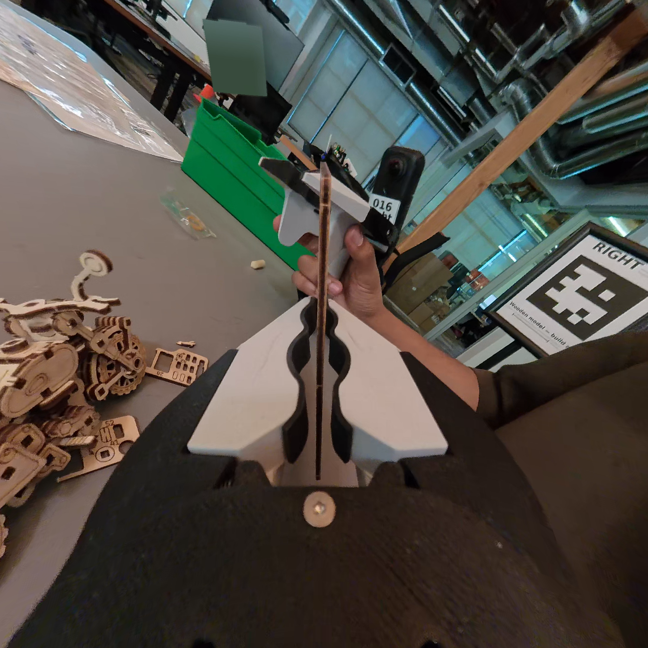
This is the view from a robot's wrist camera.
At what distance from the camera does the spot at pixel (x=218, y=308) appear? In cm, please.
25.8 cm
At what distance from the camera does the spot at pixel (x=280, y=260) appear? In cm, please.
44.4 cm
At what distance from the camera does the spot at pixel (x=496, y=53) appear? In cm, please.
324.7 cm
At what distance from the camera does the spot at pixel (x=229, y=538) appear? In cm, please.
4.6 cm
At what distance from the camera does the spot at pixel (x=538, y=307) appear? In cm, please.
68.3 cm
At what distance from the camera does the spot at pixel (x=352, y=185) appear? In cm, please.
154.8 cm
